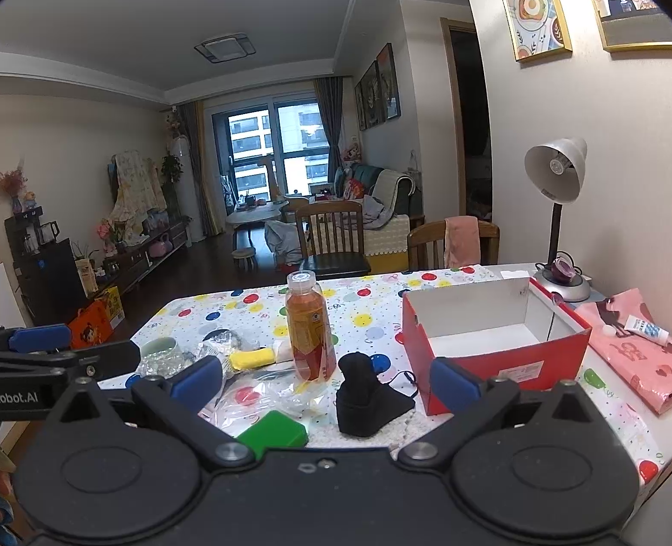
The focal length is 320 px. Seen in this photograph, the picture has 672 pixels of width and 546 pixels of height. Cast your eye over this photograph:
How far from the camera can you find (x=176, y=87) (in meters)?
3.686

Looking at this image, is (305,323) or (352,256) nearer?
(305,323)

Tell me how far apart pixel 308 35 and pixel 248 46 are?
2.185 feet

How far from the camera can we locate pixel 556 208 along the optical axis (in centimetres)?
65.8

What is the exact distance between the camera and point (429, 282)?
2.674ft

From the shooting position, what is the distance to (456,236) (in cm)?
126.8

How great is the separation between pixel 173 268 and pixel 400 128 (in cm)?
297.2

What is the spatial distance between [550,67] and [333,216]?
62.03 inches

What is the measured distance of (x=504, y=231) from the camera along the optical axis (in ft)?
3.982

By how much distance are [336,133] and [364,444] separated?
15.797 ft

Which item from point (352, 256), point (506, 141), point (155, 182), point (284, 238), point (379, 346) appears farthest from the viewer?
point (155, 182)

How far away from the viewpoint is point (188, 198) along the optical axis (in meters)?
4.386

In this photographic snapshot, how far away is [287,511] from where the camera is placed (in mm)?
43

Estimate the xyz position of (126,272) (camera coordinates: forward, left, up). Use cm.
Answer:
(269.6, 207.9, 2.6)

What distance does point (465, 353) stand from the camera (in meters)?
0.526

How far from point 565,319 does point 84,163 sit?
3.722 metres

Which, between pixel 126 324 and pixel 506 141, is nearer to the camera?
pixel 506 141

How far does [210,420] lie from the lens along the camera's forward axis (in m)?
0.431

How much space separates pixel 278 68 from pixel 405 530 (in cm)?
469.3

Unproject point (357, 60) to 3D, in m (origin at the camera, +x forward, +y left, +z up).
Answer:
(3.235, -0.269, 2.567)

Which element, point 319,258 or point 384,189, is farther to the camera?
point 384,189

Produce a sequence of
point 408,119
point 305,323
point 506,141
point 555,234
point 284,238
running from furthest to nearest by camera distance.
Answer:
point 284,238, point 408,119, point 506,141, point 555,234, point 305,323

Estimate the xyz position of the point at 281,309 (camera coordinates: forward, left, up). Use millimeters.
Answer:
(765, 132, -88)
